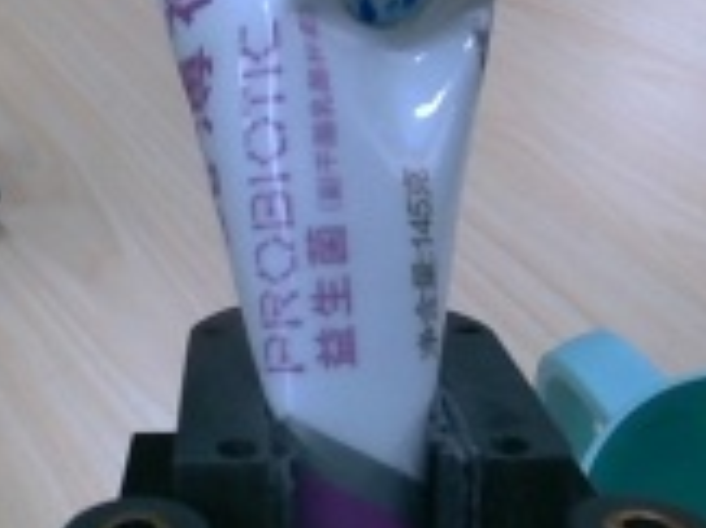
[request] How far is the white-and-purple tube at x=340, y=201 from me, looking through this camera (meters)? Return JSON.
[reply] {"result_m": 0.079}
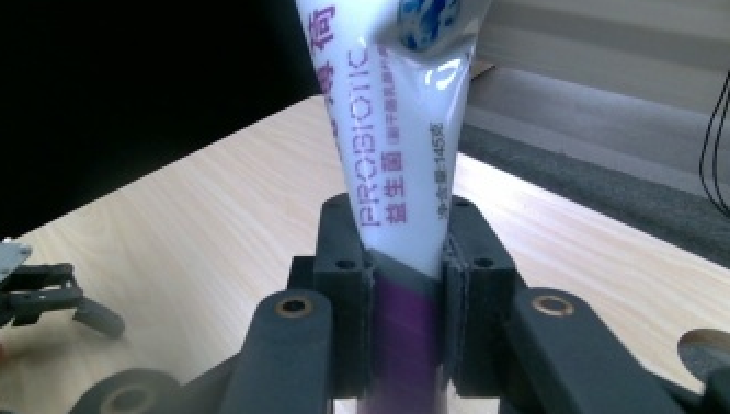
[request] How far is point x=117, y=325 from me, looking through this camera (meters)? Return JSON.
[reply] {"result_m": 0.374}
